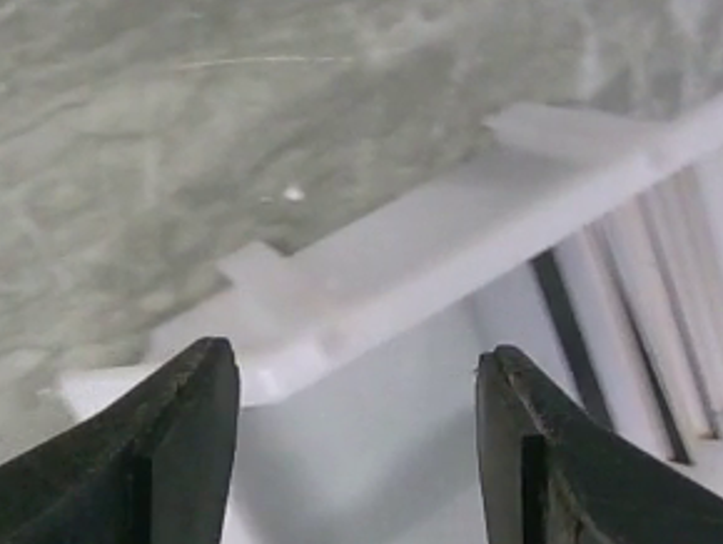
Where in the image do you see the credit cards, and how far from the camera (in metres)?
(654, 308), 0.265 metres

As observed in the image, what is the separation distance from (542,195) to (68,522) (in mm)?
162

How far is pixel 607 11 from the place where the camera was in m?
0.30

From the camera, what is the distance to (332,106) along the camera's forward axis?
27.8 cm

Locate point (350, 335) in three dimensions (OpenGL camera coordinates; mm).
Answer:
(-2, -13, -209)

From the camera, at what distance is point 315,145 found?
27.9cm

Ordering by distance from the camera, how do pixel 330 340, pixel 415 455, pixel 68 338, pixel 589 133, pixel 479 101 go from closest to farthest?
pixel 330 340, pixel 589 133, pixel 68 338, pixel 479 101, pixel 415 455

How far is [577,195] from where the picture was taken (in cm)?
22.1

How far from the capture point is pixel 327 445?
0.30 m

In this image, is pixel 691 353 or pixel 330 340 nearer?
pixel 330 340

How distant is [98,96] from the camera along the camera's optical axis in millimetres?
254

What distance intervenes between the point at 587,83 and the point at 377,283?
12.0 centimetres

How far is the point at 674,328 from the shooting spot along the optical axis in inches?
10.62

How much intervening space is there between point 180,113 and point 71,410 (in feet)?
0.28

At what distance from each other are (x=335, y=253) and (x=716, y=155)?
0.11 m

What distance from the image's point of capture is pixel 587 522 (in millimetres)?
78

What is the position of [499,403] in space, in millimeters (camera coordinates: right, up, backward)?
(18, -17, -127)

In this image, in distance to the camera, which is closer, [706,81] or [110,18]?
[110,18]
